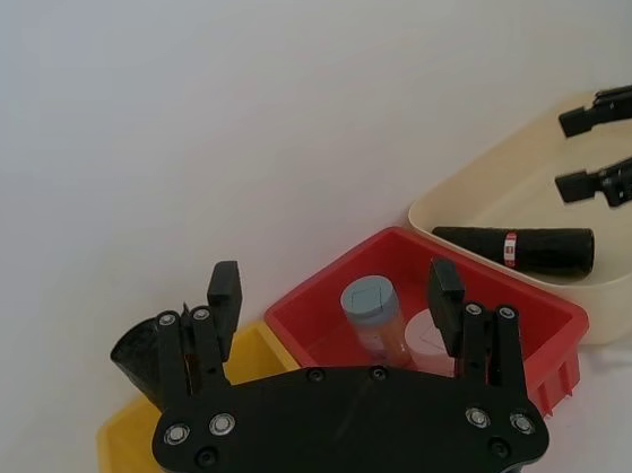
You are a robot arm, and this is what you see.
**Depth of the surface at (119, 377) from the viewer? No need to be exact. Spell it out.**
four hundred twenty-one millimetres

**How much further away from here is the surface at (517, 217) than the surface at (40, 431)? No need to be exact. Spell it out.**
one hundred thirty-four millimetres

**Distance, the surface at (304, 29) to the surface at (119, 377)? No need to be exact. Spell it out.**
three hundred seventy-three millimetres

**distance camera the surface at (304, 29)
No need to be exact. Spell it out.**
four hundred twenty-three millimetres

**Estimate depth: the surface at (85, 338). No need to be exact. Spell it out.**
three hundred ninety-seven millimetres

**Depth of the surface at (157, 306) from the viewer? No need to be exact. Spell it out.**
four hundred twenty millimetres

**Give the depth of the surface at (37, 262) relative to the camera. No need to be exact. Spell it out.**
three hundred sixty-two millimetres

